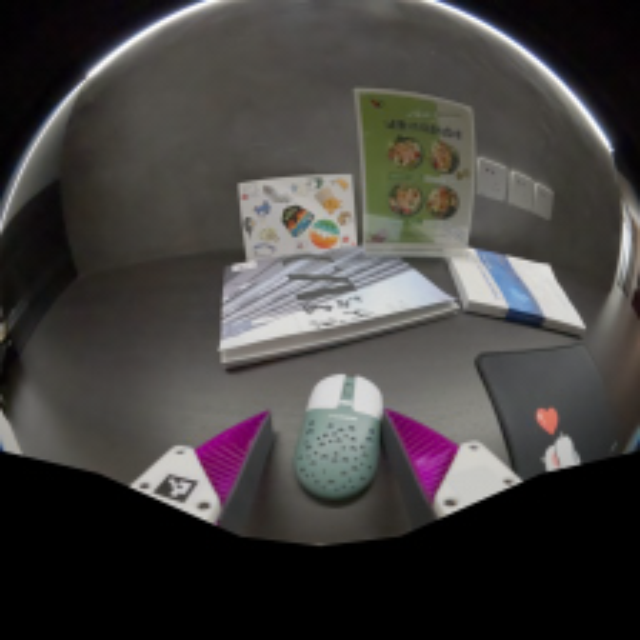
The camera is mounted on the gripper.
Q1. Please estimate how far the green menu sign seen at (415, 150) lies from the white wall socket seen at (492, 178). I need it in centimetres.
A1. 23.4 centimeters

